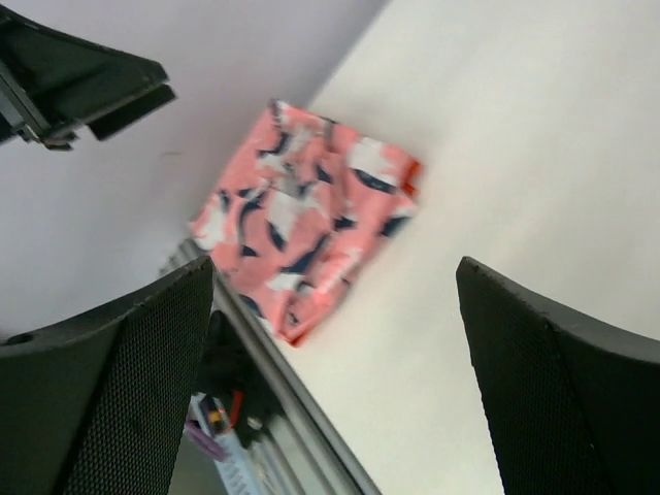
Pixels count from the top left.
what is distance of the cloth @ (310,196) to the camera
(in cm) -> Somewhere near 53.7 cm.
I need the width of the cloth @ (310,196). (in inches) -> Just about 10.9 in.
